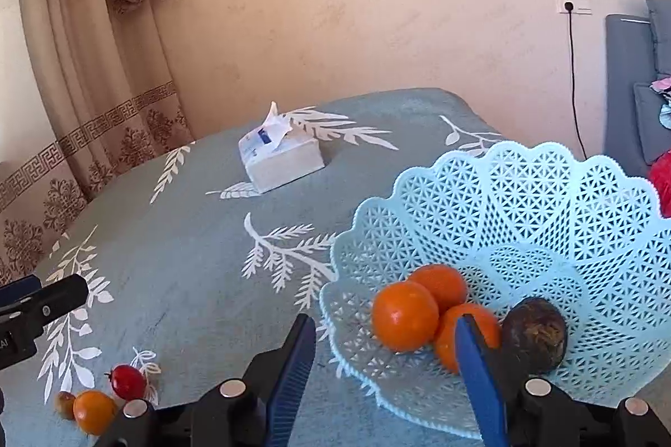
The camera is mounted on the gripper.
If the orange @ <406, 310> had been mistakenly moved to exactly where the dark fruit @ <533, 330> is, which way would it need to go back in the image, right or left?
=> Left.
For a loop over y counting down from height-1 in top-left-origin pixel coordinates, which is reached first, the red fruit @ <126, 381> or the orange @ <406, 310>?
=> The red fruit.
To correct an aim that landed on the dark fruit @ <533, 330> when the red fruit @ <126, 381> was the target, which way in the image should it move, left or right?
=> Left.
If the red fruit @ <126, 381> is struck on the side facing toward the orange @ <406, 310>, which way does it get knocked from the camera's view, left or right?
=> Left.
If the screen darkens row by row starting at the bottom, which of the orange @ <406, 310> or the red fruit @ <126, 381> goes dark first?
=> The red fruit.
